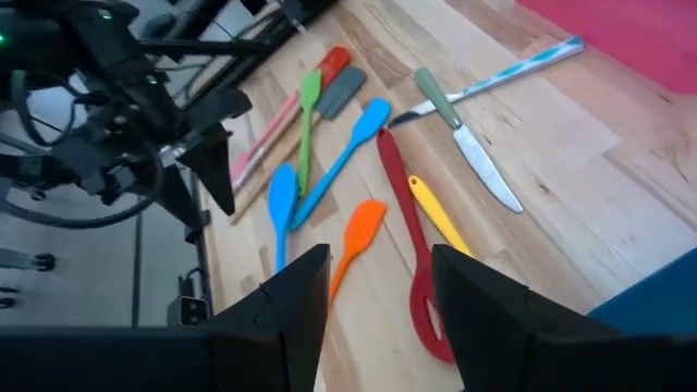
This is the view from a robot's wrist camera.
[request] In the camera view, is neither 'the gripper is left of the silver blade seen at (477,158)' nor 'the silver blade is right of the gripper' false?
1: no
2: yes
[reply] 2
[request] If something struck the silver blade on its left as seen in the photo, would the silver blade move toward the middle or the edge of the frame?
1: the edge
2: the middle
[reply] 1
